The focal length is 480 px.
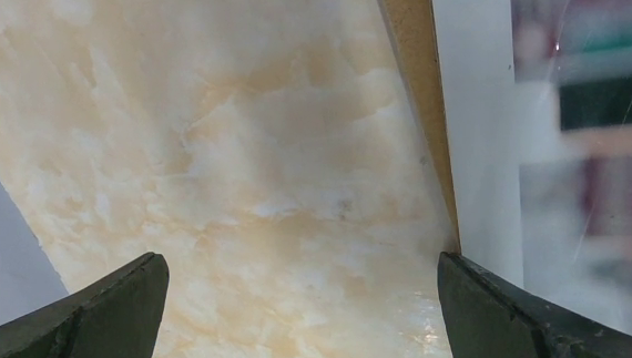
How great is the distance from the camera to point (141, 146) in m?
0.17

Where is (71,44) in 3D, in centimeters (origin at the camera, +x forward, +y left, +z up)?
(16.3, 8.4, 4.6)

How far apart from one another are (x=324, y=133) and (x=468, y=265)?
0.182 feet

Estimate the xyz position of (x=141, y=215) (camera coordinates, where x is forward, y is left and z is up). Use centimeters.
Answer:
(19.1, 7.1, -1.5)

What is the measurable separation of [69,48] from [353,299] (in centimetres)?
13.3

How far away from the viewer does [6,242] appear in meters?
0.25

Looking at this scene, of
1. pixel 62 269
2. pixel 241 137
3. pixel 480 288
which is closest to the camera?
pixel 480 288

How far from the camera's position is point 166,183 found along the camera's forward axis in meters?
0.18

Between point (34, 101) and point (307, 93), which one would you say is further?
point (34, 101)

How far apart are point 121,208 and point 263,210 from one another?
6.6 cm

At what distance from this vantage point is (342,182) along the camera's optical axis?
0.491 feet

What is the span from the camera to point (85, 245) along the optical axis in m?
0.21

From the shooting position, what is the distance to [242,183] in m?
0.17

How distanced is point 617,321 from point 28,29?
0.21m

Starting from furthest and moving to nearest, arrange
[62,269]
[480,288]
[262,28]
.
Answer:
[62,269], [262,28], [480,288]

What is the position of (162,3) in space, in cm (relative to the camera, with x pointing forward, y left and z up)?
(14.4, 4.6, 5.2)

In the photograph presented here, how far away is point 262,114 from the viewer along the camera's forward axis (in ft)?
0.49

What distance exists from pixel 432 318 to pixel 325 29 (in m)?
0.10

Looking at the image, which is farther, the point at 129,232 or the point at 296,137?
the point at 129,232

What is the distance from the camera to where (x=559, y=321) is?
90 millimetres

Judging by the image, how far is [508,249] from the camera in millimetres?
139

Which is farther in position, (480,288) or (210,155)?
(210,155)

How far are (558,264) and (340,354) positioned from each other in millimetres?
90
